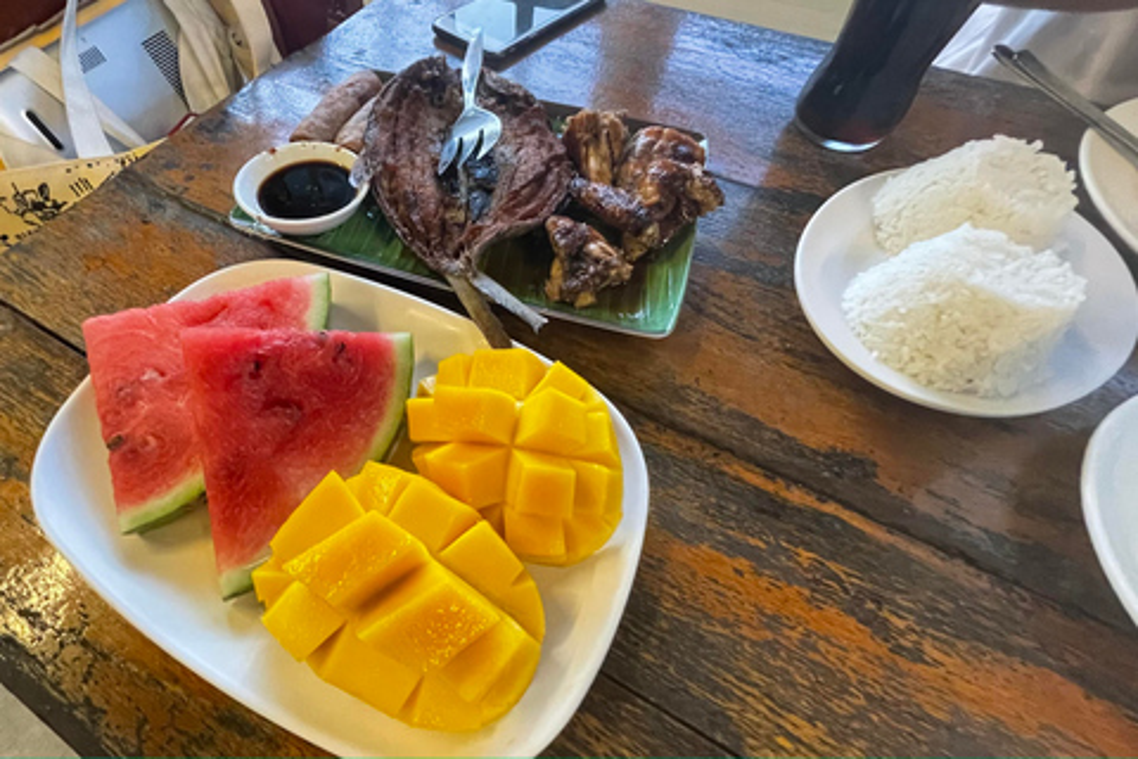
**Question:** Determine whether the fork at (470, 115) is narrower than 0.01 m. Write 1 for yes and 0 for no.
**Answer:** 0

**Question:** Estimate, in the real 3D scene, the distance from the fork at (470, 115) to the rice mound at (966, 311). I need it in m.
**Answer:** 0.298 m.

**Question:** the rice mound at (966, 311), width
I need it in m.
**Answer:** 0.113 m.

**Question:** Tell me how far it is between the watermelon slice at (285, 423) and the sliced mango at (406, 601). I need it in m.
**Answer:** 0.117 m.

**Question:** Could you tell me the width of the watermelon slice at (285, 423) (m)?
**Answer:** 0.104 m.

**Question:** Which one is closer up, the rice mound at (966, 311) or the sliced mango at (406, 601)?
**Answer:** The sliced mango.

